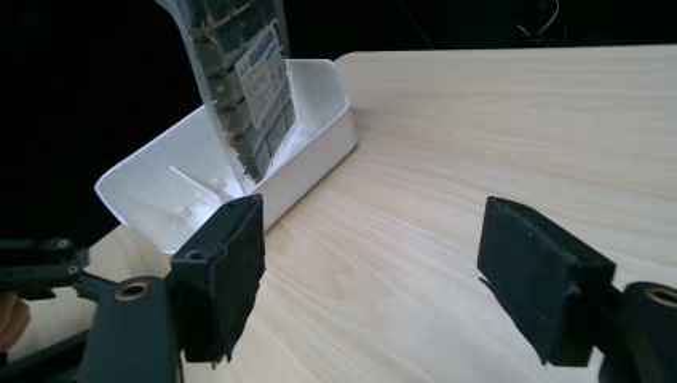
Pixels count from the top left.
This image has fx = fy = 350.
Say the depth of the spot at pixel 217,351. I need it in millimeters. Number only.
70
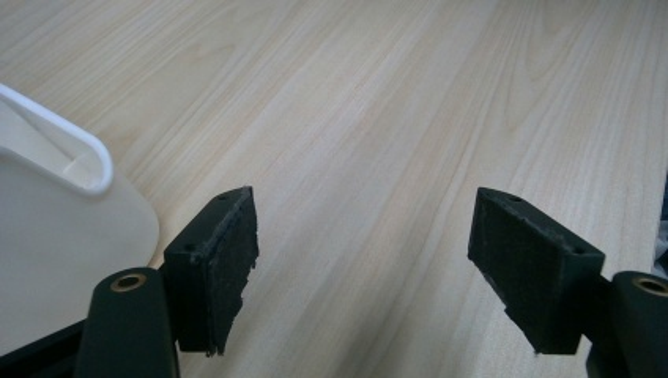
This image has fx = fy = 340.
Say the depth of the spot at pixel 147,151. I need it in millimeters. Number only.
177
